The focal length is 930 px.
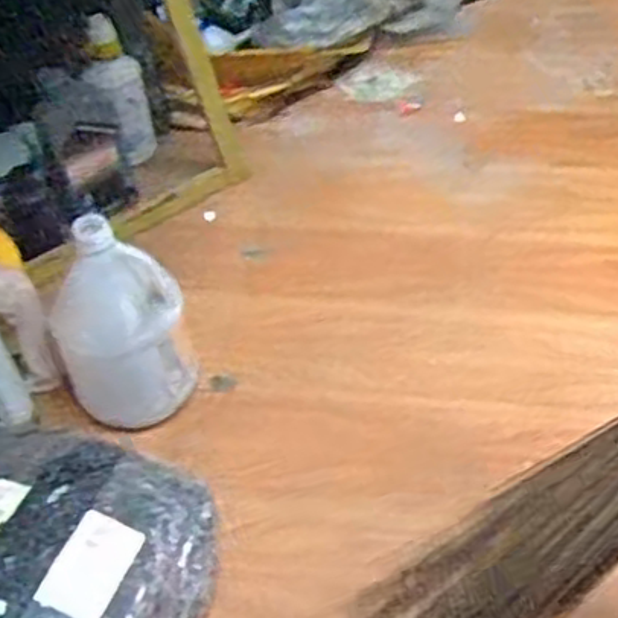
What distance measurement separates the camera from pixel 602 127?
1.414 metres

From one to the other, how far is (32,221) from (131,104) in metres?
0.230

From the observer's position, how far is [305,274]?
1.250 m

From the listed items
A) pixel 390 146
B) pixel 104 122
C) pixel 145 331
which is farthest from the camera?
pixel 390 146

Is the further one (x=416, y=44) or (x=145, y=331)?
(x=416, y=44)

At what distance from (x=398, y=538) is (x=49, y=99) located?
67.9cm

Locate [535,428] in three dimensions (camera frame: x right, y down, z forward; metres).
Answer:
(0.266, 0.140, 1.095)

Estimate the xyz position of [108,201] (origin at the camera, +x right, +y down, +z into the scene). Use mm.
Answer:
(-268, -144, 1255)

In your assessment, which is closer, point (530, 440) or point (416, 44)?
point (530, 440)

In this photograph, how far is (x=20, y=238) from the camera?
116.6cm

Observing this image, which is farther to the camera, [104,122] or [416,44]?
[416,44]

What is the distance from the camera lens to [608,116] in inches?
56.13

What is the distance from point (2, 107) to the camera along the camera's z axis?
1155mm

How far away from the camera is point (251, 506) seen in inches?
40.78

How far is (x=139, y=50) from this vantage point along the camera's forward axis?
1274 mm

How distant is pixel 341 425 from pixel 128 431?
247 millimetres

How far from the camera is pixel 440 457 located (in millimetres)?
1086

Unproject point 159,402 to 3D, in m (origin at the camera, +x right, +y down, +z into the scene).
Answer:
(-0.169, 0.105, 1.064)

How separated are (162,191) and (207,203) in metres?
0.066

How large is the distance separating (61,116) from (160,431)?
42.8 cm

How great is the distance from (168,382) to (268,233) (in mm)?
315

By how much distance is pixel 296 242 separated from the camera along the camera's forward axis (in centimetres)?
128.4

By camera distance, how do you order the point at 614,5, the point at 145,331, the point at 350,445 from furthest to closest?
1. the point at 614,5
2. the point at 350,445
3. the point at 145,331
